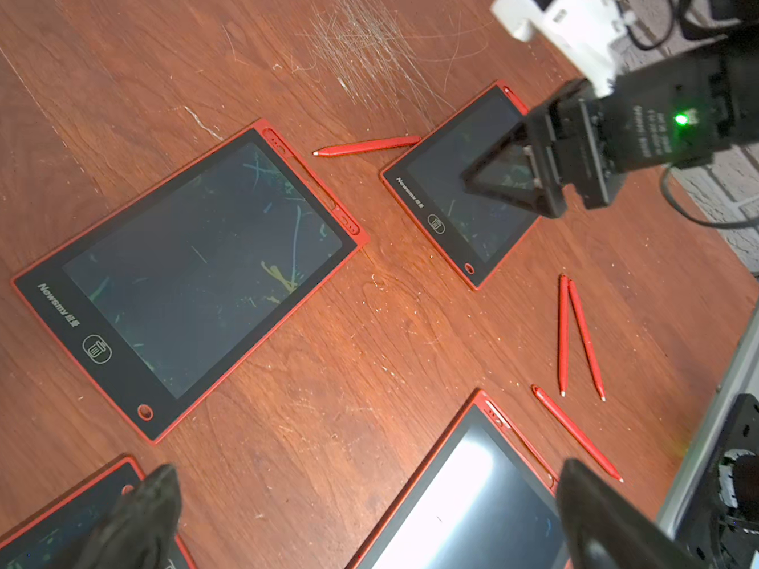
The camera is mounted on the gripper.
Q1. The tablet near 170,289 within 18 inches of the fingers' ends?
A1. yes

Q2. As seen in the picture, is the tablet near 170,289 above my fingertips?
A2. yes

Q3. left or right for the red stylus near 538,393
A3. right

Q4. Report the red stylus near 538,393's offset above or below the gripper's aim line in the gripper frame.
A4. down: 7.1 inches

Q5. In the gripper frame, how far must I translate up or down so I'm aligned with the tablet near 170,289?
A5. down: 2.5 inches

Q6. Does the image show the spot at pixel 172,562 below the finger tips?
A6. yes

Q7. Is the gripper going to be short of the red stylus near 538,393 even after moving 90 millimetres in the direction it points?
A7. yes

